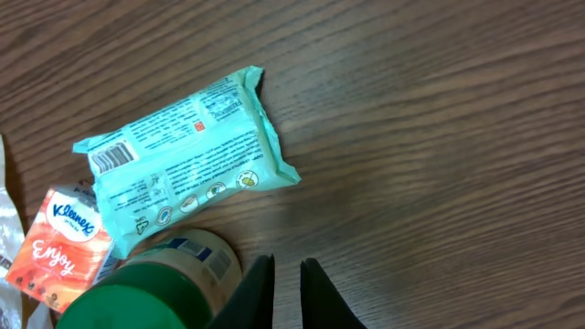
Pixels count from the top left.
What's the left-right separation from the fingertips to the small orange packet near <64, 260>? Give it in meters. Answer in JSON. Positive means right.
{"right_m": -0.147}
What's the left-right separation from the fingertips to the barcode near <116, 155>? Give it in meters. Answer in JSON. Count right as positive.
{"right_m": -0.107}
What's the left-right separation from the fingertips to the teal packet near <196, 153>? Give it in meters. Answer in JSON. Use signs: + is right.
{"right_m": -0.057}
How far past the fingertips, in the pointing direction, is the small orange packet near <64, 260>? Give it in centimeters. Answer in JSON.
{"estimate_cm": 7.4}
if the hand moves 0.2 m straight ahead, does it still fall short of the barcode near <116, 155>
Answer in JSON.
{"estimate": false}
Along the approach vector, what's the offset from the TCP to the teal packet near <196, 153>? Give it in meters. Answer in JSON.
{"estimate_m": 0.091}
